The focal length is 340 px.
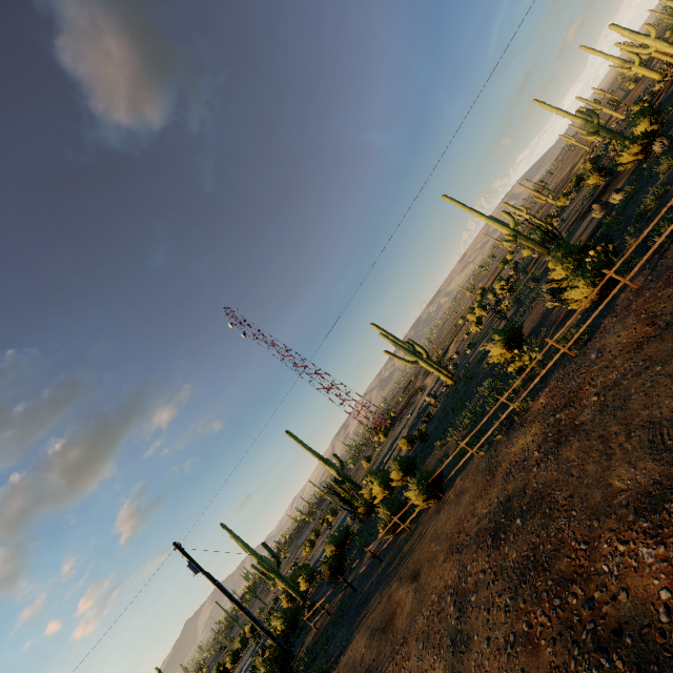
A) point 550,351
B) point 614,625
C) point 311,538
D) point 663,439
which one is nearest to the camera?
point 614,625

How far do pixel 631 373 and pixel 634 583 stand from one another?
4.68 m

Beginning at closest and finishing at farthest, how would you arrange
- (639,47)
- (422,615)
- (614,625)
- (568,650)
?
(614,625) < (568,650) < (422,615) < (639,47)

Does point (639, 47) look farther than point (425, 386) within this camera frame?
No

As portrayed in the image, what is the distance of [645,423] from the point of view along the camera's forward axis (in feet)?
19.6

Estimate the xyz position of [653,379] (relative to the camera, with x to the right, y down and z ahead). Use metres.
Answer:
(6.16, 0.83, 6.54)

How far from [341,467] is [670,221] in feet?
81.3

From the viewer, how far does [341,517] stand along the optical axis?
153ft

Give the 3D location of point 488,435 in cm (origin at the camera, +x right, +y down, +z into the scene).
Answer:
(625, 409, 1384)

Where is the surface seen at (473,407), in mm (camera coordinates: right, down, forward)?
(7615, 3939, 18672)

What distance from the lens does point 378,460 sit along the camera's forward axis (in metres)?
56.4

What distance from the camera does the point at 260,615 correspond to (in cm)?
7338

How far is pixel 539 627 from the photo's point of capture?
17.2ft

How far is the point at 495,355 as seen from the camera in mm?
18906

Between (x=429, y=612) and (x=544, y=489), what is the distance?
4.57 metres

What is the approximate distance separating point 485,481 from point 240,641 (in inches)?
2526

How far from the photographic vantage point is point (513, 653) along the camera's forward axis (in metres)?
5.37

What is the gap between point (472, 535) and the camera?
30.5 ft

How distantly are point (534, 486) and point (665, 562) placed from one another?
4101 millimetres

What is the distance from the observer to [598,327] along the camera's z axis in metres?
10.7

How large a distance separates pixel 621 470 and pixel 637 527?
1.24 meters

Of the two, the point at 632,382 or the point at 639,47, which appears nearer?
the point at 632,382

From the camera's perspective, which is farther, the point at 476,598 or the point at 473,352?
the point at 473,352
